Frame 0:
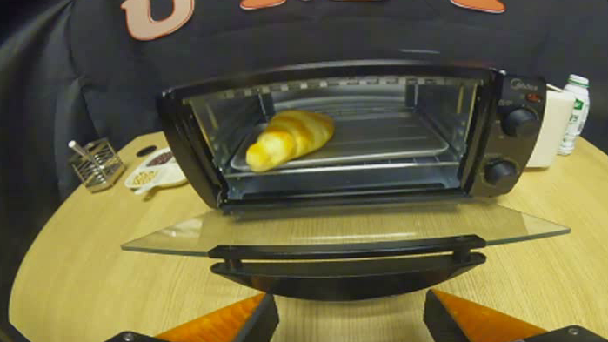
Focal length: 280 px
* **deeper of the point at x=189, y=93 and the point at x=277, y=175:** The point at x=277, y=175.
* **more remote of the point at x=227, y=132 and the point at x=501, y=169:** The point at x=227, y=132.
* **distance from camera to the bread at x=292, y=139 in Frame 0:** 30 centimetres.
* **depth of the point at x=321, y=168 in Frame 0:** 31 centimetres.
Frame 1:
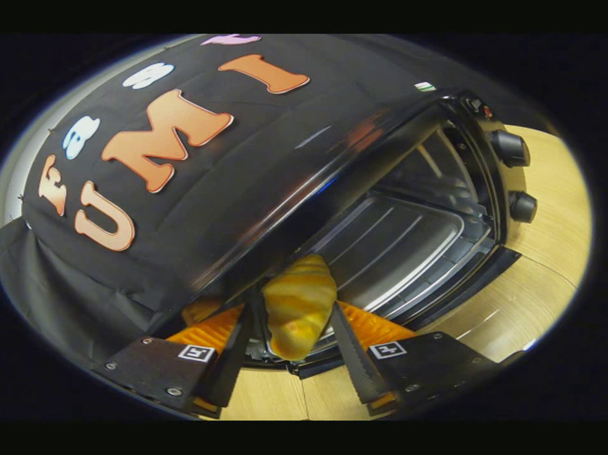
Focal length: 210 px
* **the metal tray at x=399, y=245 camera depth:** 17 centimetres.
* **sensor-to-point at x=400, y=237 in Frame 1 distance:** 18 centimetres.
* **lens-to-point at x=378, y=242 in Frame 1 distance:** 20 centimetres.
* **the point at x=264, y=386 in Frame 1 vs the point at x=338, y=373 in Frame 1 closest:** The point at x=338, y=373 in Frame 1.
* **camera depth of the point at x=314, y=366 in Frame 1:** 19 centimetres.
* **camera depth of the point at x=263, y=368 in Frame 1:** 18 centimetres.
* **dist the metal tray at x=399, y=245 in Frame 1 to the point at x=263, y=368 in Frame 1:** 21 centimetres.
